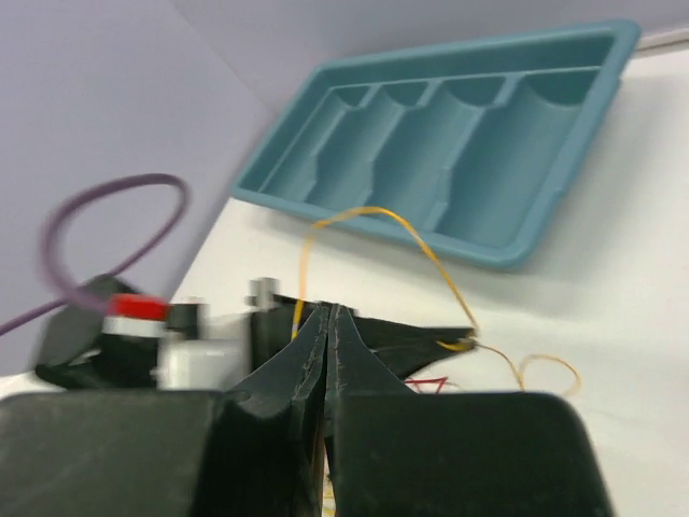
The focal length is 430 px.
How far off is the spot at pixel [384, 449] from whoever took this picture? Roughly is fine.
3 centimeters

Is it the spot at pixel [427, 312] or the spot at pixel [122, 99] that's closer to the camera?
The spot at pixel [427, 312]

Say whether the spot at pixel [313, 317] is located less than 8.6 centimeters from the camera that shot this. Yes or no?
No

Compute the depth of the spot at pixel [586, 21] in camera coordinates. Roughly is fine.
53 centimeters

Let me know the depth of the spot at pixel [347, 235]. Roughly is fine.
62 centimeters

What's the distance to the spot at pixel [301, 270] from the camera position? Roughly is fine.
64 centimeters

